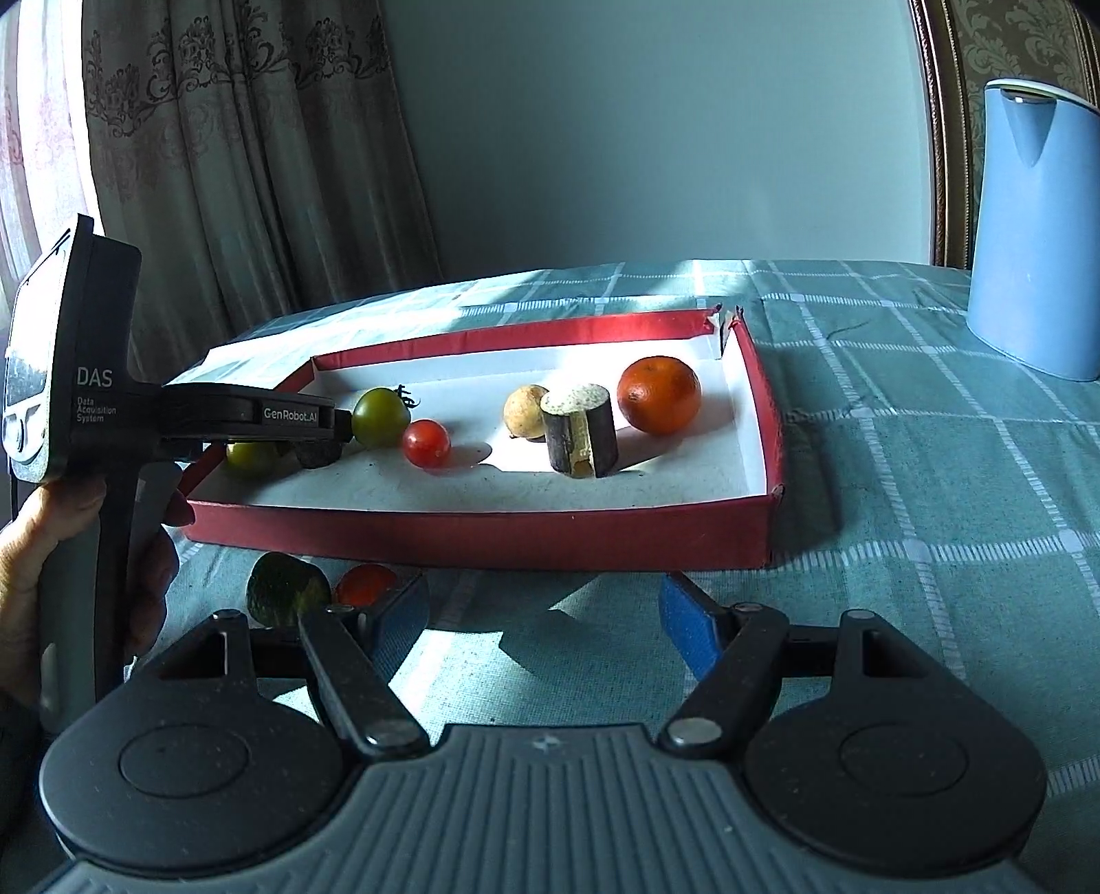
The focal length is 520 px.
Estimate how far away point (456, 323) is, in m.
0.485
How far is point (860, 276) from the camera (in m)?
0.455
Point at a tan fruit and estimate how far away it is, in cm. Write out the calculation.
Position in the image: (521, 408)
Edge pixels: (523, 437), (525, 385)
Apparent size = sqrt((525 - 523)**2 + (437 - 385)**2) = 52 px
True size ~ 2.8 cm
Distance from the camera = focal length * true size / apparent size = 520 * 2.8 / 52 = 28.0 cm
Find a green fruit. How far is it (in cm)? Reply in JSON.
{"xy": [284, 584], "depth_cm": 17.6}
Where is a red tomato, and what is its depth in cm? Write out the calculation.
Position in the image: (425, 442)
Edge pixels: (426, 419), (426, 467)
Apparent size = 467 - 419 = 48 px
True size ~ 2.5 cm
Distance from the camera = focal length * true size / apparent size = 520 * 2.5 / 48 = 27.1 cm
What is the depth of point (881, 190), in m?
0.719
